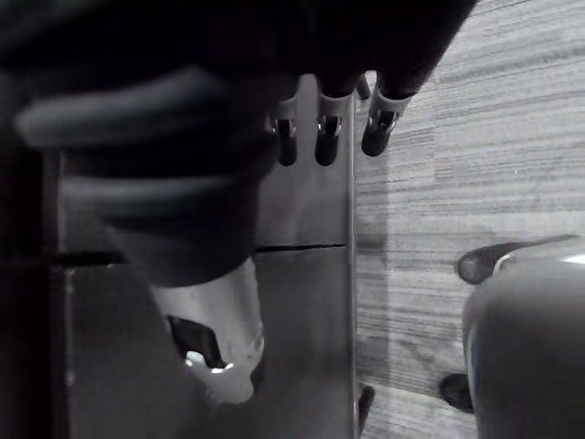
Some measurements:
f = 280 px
If I'm looking through this camera, how far away is the surface at (x=470, y=91), in cm?
around 51 cm
Estimate depth: the surface at (x=90, y=273). [cm]
around 9 cm
Give the 3D distance separating the surface at (x=90, y=273) and the surface at (x=542, y=154). [cm]
around 64 cm
